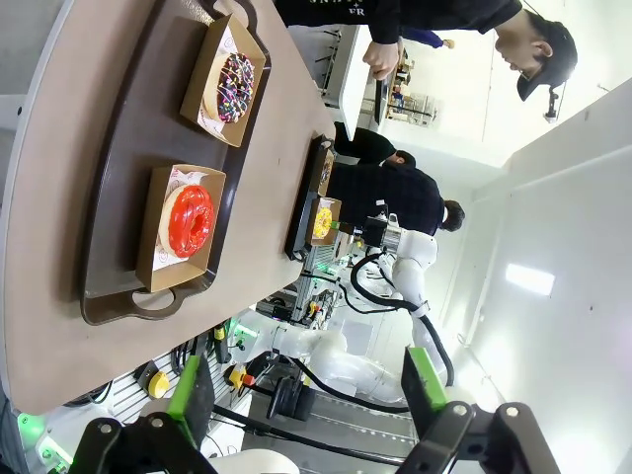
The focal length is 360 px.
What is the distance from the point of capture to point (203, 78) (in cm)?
35.5

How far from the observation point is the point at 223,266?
0.64m

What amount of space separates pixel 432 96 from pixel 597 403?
14.325 ft

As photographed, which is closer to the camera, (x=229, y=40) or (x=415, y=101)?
(x=229, y=40)

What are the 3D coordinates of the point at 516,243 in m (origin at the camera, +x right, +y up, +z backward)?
(2.269, -0.020, -3.573)

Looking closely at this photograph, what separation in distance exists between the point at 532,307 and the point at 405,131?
9.774ft

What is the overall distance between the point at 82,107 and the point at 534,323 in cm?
334.6

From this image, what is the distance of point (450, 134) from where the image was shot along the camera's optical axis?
462.3 centimetres

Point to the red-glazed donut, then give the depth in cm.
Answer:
(188, 219), 40.5 cm

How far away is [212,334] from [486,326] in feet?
12.08

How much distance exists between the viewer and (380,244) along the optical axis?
1.08m

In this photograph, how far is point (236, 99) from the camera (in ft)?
1.39

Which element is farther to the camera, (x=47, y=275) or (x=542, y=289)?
(x=542, y=289)

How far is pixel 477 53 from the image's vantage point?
423.8cm

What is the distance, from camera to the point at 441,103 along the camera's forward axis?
180.60 inches

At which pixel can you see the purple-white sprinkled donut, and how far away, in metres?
[238, 86], 0.421 metres

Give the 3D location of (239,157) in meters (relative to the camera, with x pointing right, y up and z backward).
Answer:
(-0.116, 0.130, -0.533)

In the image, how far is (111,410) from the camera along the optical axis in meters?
0.56

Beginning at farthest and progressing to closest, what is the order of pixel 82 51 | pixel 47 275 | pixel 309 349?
pixel 309 349
pixel 47 275
pixel 82 51
